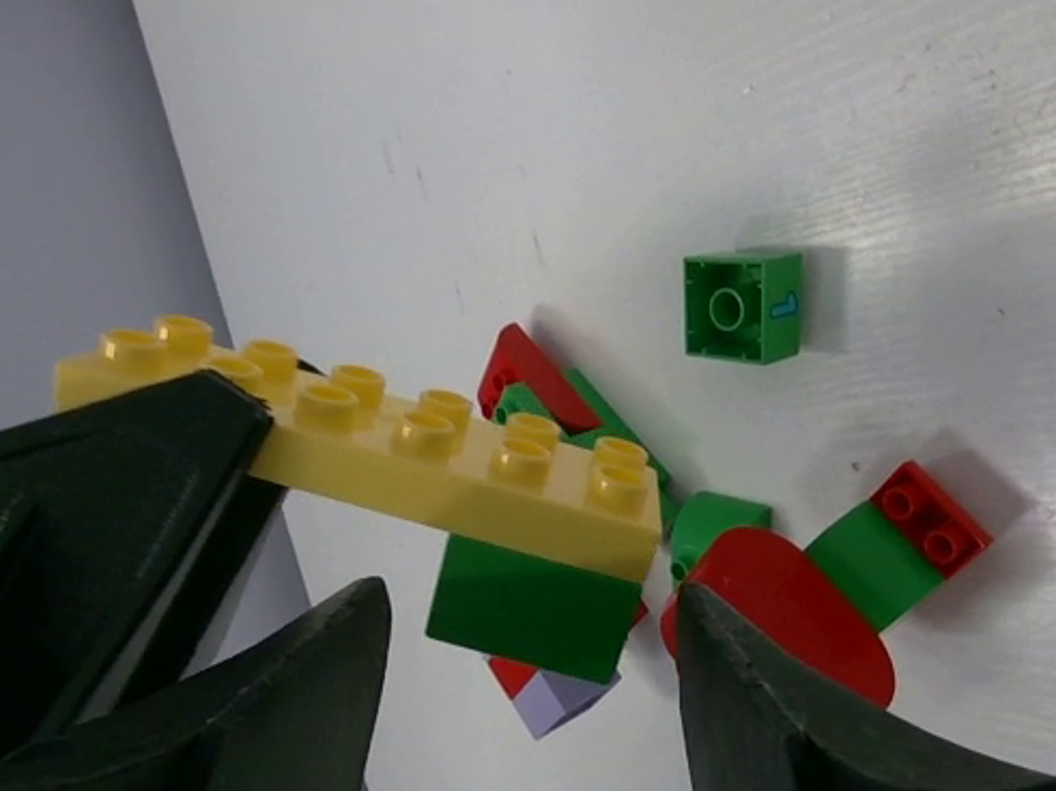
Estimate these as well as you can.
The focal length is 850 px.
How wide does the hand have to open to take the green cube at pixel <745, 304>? About 3.6 cm.
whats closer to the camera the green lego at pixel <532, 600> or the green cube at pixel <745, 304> The green lego.
